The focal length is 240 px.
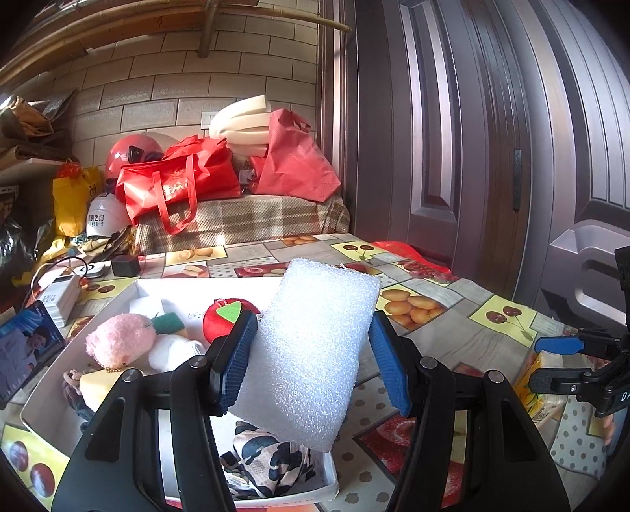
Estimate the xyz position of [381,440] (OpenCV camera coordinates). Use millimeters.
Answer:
(55, 143, 146)

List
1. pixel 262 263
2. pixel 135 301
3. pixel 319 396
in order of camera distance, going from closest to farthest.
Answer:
pixel 319 396 → pixel 135 301 → pixel 262 263

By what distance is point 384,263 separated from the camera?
0.541m

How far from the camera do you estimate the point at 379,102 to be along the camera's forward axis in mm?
810

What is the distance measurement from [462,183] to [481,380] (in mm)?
757

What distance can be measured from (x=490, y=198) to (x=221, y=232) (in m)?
0.766

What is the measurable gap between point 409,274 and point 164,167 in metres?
0.745

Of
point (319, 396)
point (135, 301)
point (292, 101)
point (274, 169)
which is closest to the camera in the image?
point (319, 396)

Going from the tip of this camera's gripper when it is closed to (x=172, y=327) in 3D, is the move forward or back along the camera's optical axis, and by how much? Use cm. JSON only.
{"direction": "forward", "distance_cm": 9.9}

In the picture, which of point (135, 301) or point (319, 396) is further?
point (135, 301)

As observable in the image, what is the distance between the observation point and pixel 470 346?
0.817ft

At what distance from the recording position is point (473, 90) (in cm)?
49.0

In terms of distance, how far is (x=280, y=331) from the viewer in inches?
4.23

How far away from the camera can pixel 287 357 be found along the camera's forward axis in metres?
0.102

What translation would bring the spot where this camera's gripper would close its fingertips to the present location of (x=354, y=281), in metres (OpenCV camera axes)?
(0.022, -0.023, -0.007)

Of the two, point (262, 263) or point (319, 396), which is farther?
point (262, 263)

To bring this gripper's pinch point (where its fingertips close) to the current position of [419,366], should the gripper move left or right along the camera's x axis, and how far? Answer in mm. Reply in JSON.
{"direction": "right", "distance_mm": 38}

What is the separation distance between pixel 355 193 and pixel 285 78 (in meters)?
0.721

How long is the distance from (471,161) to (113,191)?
1191 millimetres

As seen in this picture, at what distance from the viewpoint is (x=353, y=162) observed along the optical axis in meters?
0.864

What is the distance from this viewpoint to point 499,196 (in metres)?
0.431

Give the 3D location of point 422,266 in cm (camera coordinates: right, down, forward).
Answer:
(25.5, 1.8, 51.9)

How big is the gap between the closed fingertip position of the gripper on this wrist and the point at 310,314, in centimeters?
2.2

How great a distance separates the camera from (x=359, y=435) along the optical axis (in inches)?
6.05

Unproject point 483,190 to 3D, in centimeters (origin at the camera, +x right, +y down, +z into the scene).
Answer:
(50.4, -19.9, 56.6)

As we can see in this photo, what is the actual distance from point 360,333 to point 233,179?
0.755m

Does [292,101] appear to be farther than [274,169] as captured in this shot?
Yes
